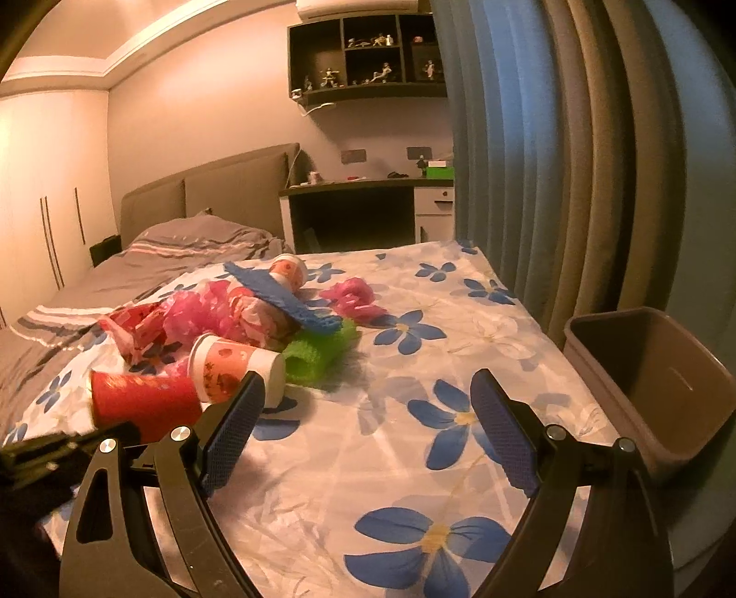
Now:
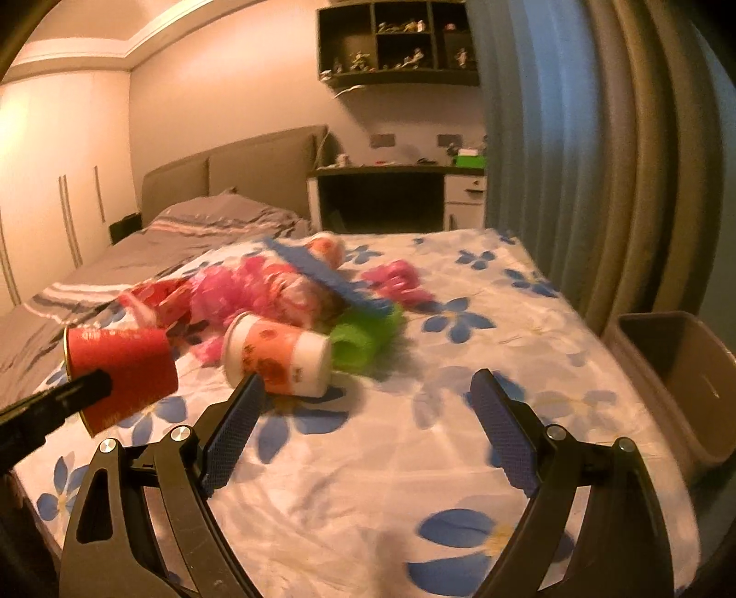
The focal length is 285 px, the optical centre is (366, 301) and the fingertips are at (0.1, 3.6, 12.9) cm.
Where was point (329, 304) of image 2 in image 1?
[283, 323]
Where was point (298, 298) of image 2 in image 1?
[254, 319]
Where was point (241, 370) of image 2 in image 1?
[203, 385]
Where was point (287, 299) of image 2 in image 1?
[245, 320]
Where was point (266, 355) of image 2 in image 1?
[224, 371]
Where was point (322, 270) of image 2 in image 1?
[277, 292]
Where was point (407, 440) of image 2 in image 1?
[350, 445]
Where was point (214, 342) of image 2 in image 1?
[184, 361]
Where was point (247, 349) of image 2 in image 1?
[207, 366]
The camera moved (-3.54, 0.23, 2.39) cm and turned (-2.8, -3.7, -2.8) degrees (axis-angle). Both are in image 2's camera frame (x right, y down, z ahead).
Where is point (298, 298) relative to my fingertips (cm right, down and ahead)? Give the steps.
Same point in image 1: (254, 319)
Lens distortion: too large to triangulate
Depth ~ 27.3 cm
Right of the camera = (x - centre x) * depth / focal length = (298 - 366) * 27.3 / 285 = -6.5 cm
Down from the camera = (y - centre y) * depth / focal length = (298 - 301) * 27.3 / 285 = -0.3 cm
From the fingertips = (right, down, depth) - fingertips = (-6.5, -0.3, 27.3) - (0.1, 3.6, 12.9) = (-6.6, -3.9, 14.4) cm
Between the fingers? no
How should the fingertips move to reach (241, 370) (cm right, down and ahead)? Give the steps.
Same point in image 1: (203, 385)
Lens distortion: too large to triangulate
Depth ~ 21.1 cm
Right of the camera ~ -10.2 cm
Down from the camera ~ 5.6 cm
From the fingertips = (right, down, depth) - fingertips = (-10.2, 5.6, 21.1) - (0.1, 3.6, 12.9) = (-10.3, 2.0, 8.2) cm
Between the fingers? no
